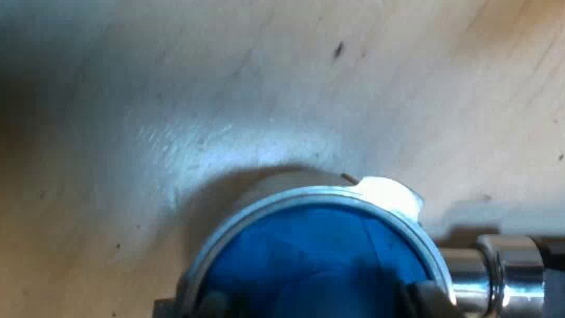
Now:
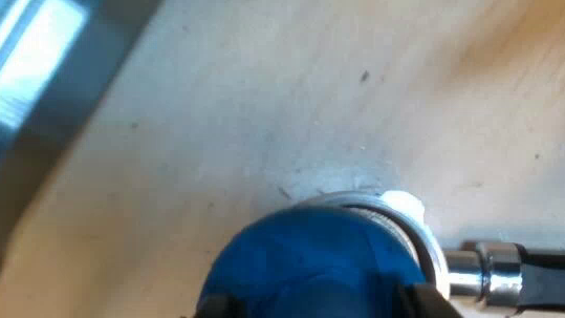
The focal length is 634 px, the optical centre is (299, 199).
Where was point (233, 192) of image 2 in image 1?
[153, 222]
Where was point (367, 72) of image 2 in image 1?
[343, 44]
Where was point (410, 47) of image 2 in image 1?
[402, 6]
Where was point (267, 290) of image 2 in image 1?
moved
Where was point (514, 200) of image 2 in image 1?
[531, 216]
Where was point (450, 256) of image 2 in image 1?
moved
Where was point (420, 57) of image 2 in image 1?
[416, 20]
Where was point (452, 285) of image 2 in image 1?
out of view
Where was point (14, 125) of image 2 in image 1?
out of view
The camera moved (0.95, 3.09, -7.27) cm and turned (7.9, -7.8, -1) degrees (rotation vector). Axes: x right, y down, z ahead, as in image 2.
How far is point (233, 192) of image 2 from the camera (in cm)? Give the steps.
Same point in image 1: (153, 222)
Lens distortion: small
Corrected for the turn = (153, 222) rotated by (-7.9, 7.8, 1) degrees = (239, 307)
Parallax in y = 307 − 192 = 115 px
Pixels from centre = 307 − 199 = 108 px
Depth = (focal length × move down − pixels from centre × move ahead) / parallax = (634 × 3.09 − 108 × (-7.27)) / 115 = (1959.06 − (-785.16)) / 115 = 2744.22 / 115 = 23.9 cm
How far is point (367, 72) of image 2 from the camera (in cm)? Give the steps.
Same point in image 1: (343, 44)
Lens distortion: small
Corrected for the turn = (343, 44) rotated by (-7.9, 7.8, 1) degrees = (431, 134)
Parallax in x = 431 − 367 = 64 px
Pixels from centre = 431 − 299 = 132 px
Depth = (focal length × move right − pixels from centre × move ahead) / parallax = (634 × 0.95 − 132 × (-7.27)) / 64 = (602.3 − (-959.64)) / 64 = 1561.94 / 64 = 24.4 cm
